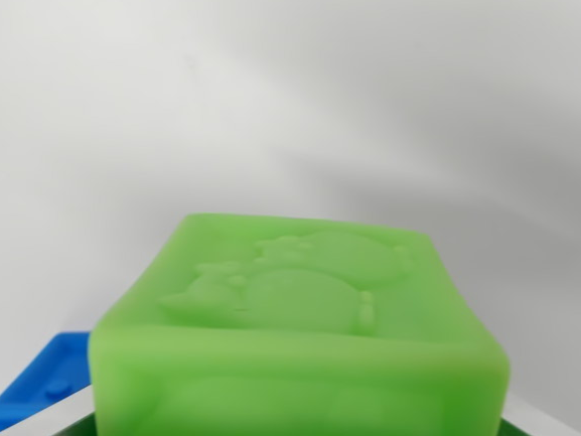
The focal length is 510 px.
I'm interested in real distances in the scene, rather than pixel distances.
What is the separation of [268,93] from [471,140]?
0.260 ft

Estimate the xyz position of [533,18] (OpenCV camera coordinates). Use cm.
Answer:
(8.6, -7.1, 18.0)

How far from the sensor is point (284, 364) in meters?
0.069

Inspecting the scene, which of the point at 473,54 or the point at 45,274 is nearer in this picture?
the point at 473,54

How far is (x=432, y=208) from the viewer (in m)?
0.201

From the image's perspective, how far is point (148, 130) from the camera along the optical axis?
0.196 metres

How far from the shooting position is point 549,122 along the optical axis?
190mm

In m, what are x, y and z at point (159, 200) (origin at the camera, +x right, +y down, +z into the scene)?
(-0.052, -0.007, 0.203)

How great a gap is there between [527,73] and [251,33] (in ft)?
0.334

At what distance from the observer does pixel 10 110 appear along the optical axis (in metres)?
0.195

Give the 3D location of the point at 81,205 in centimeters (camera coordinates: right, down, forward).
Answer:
(-8.2, -0.5, 20.5)

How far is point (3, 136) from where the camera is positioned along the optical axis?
19.8cm

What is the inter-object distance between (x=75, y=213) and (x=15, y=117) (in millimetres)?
41

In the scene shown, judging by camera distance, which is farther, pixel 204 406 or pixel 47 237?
pixel 47 237

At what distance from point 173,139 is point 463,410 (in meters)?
0.154

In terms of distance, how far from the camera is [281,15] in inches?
7.20

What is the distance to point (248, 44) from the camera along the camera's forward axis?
0.186 metres

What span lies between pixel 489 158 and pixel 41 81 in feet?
0.558

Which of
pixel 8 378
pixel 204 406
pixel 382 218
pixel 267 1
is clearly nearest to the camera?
pixel 204 406

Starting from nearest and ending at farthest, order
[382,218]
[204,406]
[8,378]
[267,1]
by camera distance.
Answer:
1. [204,406]
2. [267,1]
3. [382,218]
4. [8,378]

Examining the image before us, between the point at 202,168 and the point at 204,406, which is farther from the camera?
the point at 202,168

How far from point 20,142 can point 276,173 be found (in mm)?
97

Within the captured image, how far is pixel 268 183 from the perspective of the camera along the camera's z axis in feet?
0.656
